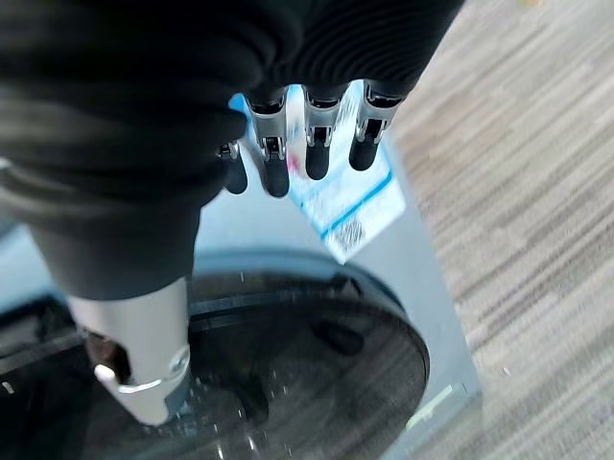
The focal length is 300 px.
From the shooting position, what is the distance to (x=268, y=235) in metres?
0.206

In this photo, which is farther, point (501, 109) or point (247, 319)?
point (501, 109)

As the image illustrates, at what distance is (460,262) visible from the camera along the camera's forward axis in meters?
0.739

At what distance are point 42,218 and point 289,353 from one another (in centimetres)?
21.6

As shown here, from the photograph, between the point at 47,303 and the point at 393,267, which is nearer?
the point at 47,303

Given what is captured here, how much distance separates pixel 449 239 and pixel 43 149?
868mm

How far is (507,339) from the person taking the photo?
594 mm

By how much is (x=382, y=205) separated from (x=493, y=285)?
0.593 meters

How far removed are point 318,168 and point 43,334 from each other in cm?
18.7

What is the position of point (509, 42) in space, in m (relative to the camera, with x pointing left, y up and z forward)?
(-0.830, 0.769, 1.143)

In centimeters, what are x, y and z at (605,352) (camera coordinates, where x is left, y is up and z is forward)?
(-55.5, -19.0, 52.5)

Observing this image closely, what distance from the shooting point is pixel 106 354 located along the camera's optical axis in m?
0.082

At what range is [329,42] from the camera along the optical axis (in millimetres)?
70

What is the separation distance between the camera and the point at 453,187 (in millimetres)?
876

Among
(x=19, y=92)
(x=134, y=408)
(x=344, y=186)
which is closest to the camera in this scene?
(x=19, y=92)

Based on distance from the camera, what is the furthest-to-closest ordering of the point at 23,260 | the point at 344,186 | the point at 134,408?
the point at 344,186, the point at 23,260, the point at 134,408

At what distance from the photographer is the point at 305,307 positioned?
0.224 metres

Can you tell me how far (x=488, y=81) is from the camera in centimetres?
107.7

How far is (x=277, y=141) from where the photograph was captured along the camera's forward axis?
0.136m

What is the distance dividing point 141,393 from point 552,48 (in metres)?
1.507

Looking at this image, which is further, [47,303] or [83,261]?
[47,303]

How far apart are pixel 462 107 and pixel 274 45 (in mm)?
1245

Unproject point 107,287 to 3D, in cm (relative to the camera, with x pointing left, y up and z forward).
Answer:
(4.1, -1.0, 6.7)
